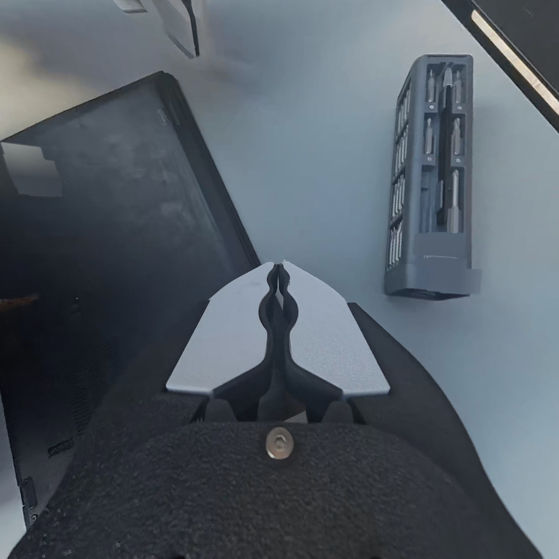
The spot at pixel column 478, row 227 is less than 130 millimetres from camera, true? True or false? False.
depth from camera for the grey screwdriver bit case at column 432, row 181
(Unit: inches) 6.1
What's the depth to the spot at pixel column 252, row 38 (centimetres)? 23.1
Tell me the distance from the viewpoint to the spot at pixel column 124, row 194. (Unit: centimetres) 19.3
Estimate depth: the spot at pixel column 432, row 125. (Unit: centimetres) 16.0
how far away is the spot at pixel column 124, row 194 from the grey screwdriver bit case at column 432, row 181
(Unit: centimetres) 23.2
